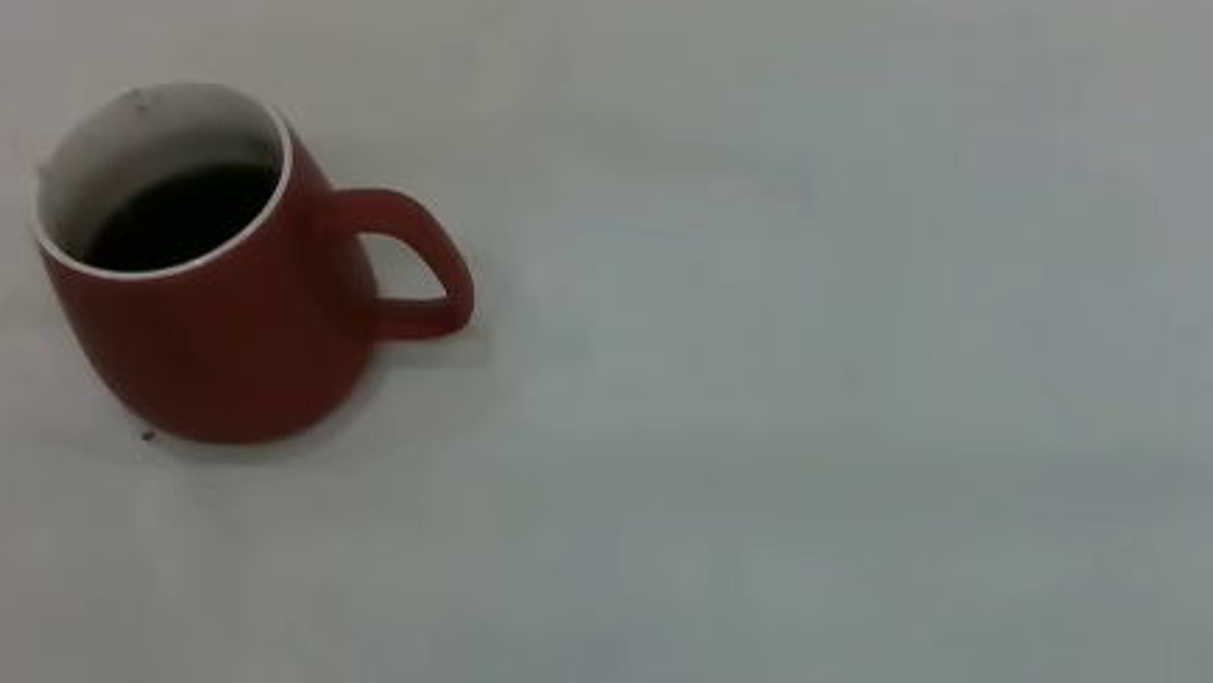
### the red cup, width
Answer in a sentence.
The breadth of the red cup is about 0.093 m.

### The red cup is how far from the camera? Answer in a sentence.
The red cup lies at roughly 0.523 m from the camera.

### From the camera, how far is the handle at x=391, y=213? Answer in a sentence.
By my estimate, the handle at x=391, y=213 is 0.534 m from the camera.

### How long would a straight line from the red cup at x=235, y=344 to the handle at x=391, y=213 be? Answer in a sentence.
As the crow flies, the red cup at x=235, y=344 to the handle at x=391, y=213 is 0.063 m.

